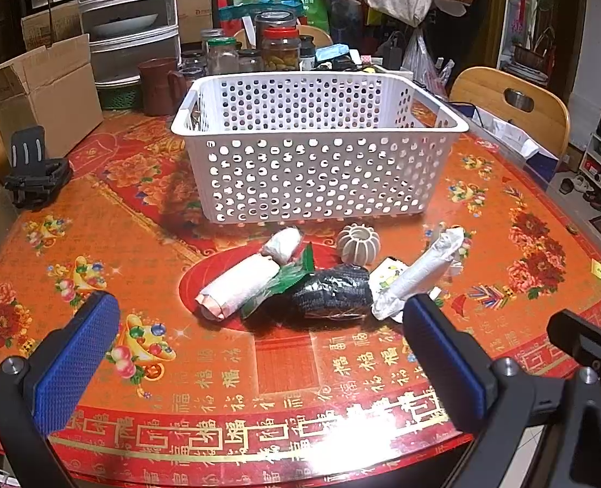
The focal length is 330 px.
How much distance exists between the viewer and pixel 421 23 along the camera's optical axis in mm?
872

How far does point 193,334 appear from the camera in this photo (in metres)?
0.268

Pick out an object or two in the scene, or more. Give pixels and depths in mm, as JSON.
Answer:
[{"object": "green wrapper", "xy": [278, 281], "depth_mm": 258}, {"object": "long white rolled cloth", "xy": [240, 285], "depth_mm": 275}, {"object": "white perforated plastic basket", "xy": [314, 158], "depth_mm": 301}, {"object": "smaller white roll", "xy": [283, 243], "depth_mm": 320}]

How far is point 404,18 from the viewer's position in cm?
82.3

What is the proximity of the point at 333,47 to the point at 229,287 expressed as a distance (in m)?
0.743

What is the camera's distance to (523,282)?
0.317m

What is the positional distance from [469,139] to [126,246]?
61.4 centimetres

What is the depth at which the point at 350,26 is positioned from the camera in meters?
1.137

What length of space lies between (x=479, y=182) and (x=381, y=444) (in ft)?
1.342

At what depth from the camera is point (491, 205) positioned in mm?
420

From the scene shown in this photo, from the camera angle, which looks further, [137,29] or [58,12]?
[58,12]

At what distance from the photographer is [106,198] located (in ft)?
1.298

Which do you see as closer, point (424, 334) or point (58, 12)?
point (424, 334)

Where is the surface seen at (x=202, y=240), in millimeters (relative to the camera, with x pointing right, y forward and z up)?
(-106, 352, 3)

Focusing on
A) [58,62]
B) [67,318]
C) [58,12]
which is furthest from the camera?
[58,12]

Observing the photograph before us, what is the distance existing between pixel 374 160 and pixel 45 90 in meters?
0.511

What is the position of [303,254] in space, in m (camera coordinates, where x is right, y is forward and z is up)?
(0.003, 0.272, -0.009)

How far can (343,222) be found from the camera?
385mm
